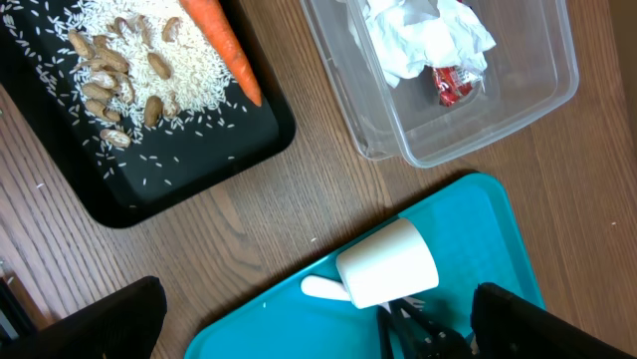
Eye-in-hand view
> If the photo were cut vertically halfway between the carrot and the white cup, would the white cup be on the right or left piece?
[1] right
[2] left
[1] right
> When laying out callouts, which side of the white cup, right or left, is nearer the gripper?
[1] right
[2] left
[2] left
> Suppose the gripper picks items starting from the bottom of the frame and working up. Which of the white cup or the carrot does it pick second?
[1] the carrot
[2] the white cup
[1] the carrot
